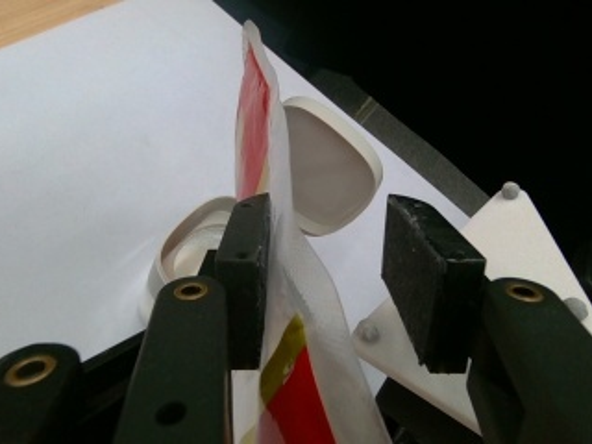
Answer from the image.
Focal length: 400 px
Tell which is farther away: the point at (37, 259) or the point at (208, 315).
The point at (37, 259) is the more distant one.
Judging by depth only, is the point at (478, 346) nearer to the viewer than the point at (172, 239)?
yes
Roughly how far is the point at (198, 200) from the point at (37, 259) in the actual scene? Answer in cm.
Looks like 13.0 cm.
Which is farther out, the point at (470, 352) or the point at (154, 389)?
I'd go with the point at (470, 352).
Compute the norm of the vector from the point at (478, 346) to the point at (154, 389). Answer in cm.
My estimate is 6.0 cm.
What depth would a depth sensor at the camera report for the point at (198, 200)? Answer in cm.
About 35.2 cm.
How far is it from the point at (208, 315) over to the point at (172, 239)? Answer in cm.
About 16.9 cm apart.
